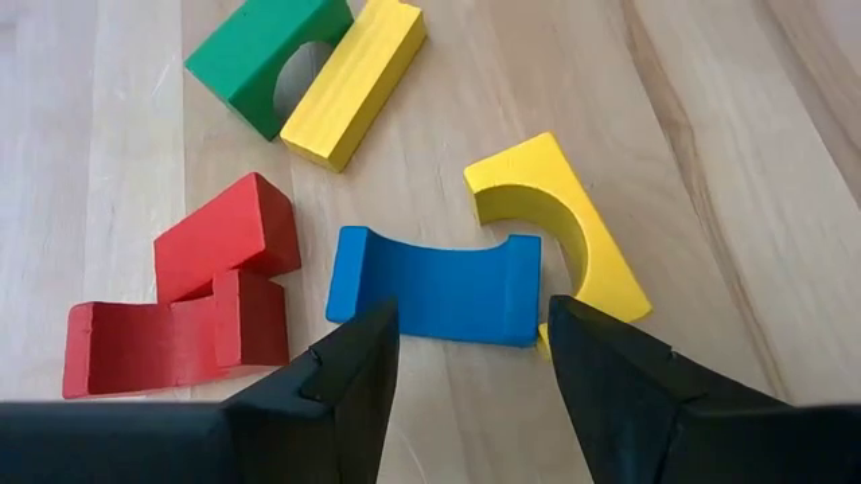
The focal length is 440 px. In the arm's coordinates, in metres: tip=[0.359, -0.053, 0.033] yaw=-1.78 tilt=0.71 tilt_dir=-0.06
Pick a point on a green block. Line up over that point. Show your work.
Green block: at (263, 54)
Spot straight below the gripper: (478, 337)
Error right in the picture ≈ -0.073 m
Error up in the picture ≈ 0.101 m
Picture right, in the arm's axes = (cos(yaw), sin(yaw)) = (cos(-1.78), sin(-1.78)) = (-0.208, -0.978)
Picture up, in the arm's axes = (-sin(yaw), cos(yaw)) = (0.978, -0.208)
Move = error right · picture right + error up · picture up = -0.073 · (-0.208, -0.978) + 0.101 · (0.978, -0.208) = (0.114, 0.050) m
Goal = tip + move = (0.359, -0.053) + (0.114, 0.050) = (0.473, -0.003) m
Distance to move = √(0.114² + 0.050²) = 0.124 m
Lined up already (within 0.02 m)? 0.124 ≥ 0.02, so no
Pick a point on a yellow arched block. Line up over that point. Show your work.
Yellow arched block: at (558, 230)
Spot straight below the gripper: (478, 337)
Error right in the picture ≈ 0.027 m
Error up in the picture ≈ 0.034 m
Picture right, in the arm's axes = (cos(yaw), sin(yaw)) = (cos(-1.78), sin(-1.78)) = (-0.208, -0.978)
Picture up, in the arm's axes = (-sin(yaw), cos(yaw)) = (0.978, -0.208)
Move = error right · picture right + error up · picture up = 0.027 · (-0.208, -0.978) + 0.034 · (0.978, -0.208) = (0.028, -0.033) m
Goal = tip + move = (0.359, -0.053) + (0.028, -0.033) = (0.387, -0.086) m
Distance to move = √(0.028² + (-0.033)²) = 0.043 m
Lined up already (within 0.02 m)? 0.043 ≥ 0.02, so no
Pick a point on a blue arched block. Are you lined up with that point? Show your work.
Blue arched block: at (433, 285)
Spot straight below the gripper: (478, 337)
Error right in the picture ≈ -0.014 m
Error up in the picture ≈ 0.017 m
Picture right, in the arm's axes = (cos(yaw), sin(yaw)) = (cos(-1.78), sin(-1.78)) = (-0.208, -0.978)
Picture up, in the arm's axes = (-sin(yaw), cos(yaw)) = (0.978, -0.208)
Move = error right · picture right + error up · picture up = -0.014 · (-0.208, -0.978) + 0.017 · (0.978, -0.208) = (0.020, 0.010) m
Goal = tip + move = (0.359, -0.053) + (0.020, 0.010) = (0.379, -0.043) m
Distance to move = √(0.020² + 0.010²) = 0.022 m
Lined up (within 0.02 m)? 0.022 ≥ 0.02, so no
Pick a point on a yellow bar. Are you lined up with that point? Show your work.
Yellow bar: at (353, 82)
Spot straight below the gripper: (478, 337)
Error right in the picture ≈ -0.043 m
Error up in the picture ≈ 0.097 m
Picture right, in the arm's axes = (cos(yaw), sin(yaw)) = (cos(-1.78), sin(-1.78)) = (-0.208, -0.978)
Picture up, in the arm's axes = (-sin(yaw), cos(yaw)) = (0.978, -0.208)
Move = error right · picture right + error up · picture up = -0.043 · (-0.208, -0.978) + 0.097 · (0.978, -0.208) = (0.104, 0.022) m
Goal = tip + move = (0.359, -0.053) + (0.104, 0.022) = (0.463, -0.031) m
Distance to move = √(0.104² + 0.022²) = 0.106 m
Lined up (within 0.02 m)? 0.106 ≥ 0.02, so no
